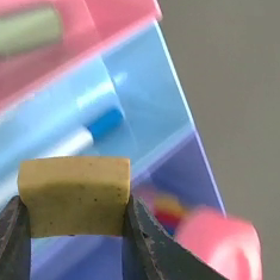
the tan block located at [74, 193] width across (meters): 0.031
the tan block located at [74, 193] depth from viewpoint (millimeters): 132
